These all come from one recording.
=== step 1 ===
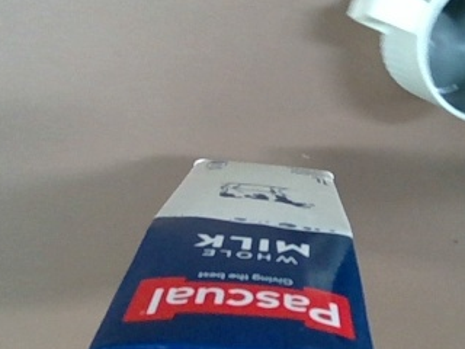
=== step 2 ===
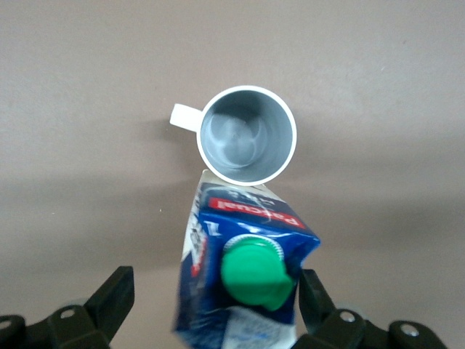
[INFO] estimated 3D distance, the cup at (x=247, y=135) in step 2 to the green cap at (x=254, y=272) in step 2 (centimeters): 21.6
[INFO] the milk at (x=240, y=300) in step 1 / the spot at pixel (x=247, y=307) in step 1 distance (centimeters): 0.4
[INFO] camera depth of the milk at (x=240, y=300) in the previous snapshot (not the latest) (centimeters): 13.3
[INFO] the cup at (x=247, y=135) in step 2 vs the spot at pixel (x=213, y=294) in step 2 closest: spot at pixel (x=213, y=294) in step 2
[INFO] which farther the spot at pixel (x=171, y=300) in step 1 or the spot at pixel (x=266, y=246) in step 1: spot at pixel (x=266, y=246) in step 1
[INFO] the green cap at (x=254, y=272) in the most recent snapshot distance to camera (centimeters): 13.4
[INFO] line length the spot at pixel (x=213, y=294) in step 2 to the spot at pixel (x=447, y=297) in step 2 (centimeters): 40.0
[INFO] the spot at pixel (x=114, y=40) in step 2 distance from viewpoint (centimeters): 29.6
